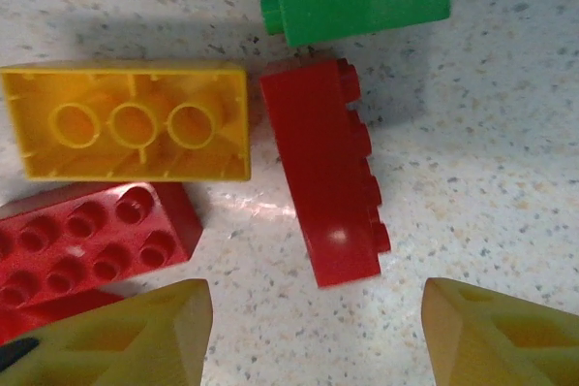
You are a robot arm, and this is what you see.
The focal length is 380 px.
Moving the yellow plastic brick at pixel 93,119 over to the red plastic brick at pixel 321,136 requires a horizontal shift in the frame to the right.
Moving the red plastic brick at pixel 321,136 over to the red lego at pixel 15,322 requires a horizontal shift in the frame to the left.
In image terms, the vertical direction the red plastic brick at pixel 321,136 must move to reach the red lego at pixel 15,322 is down.
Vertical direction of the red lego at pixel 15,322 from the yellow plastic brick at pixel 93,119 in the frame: down
